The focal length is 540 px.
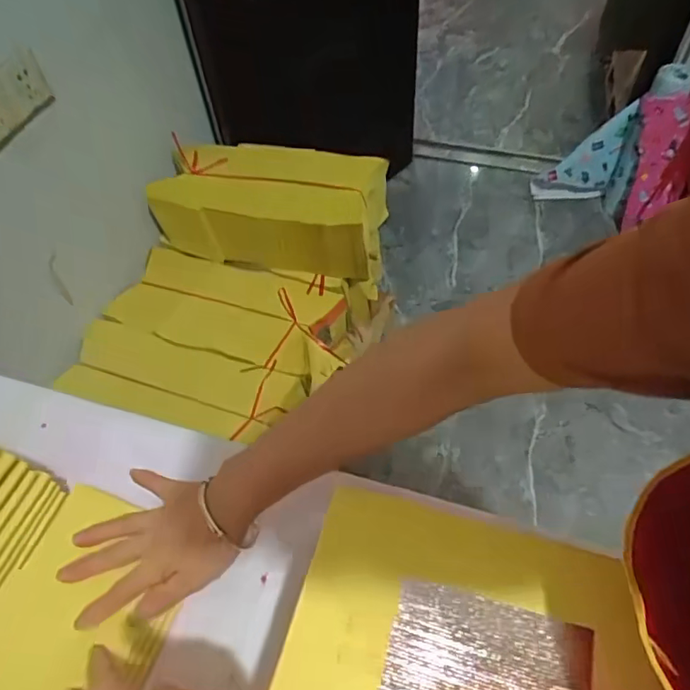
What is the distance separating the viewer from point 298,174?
1.178 meters

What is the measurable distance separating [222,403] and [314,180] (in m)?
0.514

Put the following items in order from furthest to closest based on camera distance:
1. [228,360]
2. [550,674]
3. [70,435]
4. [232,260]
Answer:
[232,260] > [228,360] > [70,435] > [550,674]

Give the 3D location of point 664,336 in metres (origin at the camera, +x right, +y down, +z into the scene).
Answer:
(0.149, -0.004, 0.249)

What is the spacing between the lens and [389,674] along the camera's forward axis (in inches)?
11.34

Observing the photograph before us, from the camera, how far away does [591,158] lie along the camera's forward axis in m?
1.907

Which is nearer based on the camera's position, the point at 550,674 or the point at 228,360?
the point at 550,674

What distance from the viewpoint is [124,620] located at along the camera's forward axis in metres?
0.394

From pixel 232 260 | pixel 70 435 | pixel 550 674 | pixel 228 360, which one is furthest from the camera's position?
pixel 232 260

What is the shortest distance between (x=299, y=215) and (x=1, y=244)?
1.303 meters

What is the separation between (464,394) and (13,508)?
354 mm

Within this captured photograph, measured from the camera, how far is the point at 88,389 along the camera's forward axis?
43.25 inches

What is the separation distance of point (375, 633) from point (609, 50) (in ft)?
9.244

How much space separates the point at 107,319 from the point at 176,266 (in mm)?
204

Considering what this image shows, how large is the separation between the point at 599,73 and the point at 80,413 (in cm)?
272.0

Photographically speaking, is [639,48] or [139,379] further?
[639,48]

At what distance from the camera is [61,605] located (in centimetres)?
40.3

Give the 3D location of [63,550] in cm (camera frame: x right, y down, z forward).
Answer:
(-22.2, 16.2, 42.3)

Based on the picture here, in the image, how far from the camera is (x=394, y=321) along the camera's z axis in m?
1.658

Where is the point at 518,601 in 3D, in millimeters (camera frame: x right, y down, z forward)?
(99, 146, 306)

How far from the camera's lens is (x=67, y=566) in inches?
16.40

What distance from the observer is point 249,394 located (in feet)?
3.481

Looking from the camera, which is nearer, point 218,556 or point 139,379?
point 218,556
